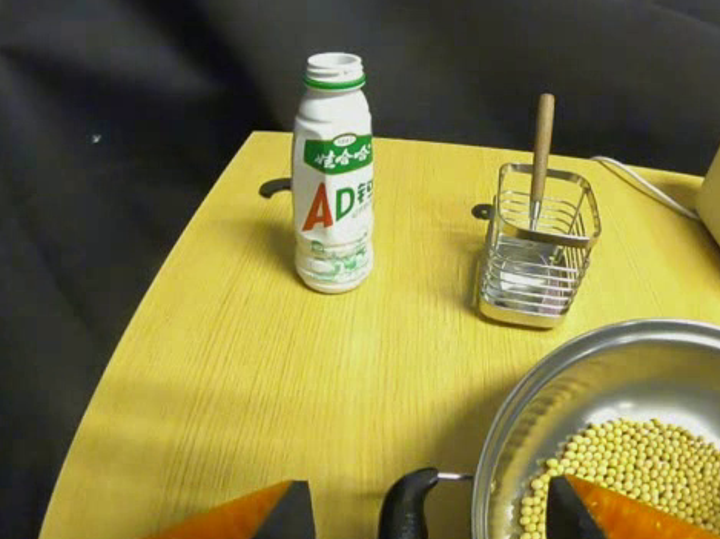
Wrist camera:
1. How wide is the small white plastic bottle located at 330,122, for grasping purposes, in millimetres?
54 mm or so.
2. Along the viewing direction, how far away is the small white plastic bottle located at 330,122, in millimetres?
The camera is 297 mm from the small white plastic bottle located at 330,122.
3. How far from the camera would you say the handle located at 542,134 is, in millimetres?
Roughly 383 mm.
